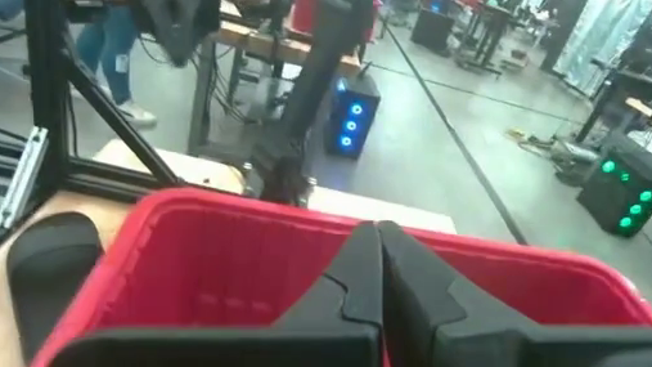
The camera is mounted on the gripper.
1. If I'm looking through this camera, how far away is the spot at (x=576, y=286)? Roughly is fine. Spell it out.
fifty-one centimetres
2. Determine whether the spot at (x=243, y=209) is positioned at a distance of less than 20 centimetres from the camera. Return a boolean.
false
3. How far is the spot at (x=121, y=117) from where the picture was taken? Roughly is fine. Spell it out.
sixty-five centimetres
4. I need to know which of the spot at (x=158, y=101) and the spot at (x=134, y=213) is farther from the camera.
the spot at (x=158, y=101)
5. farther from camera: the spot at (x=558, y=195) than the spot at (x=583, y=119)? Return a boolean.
false
